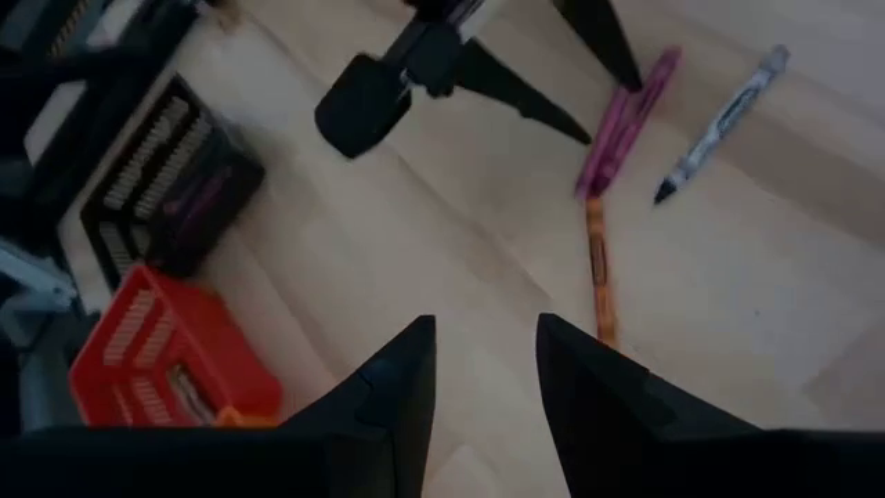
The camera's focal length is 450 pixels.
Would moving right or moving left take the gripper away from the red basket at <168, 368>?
Right
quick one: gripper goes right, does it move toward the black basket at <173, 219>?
No
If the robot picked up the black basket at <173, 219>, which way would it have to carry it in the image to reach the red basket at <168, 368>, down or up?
Down
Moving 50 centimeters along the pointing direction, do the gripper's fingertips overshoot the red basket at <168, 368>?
Yes
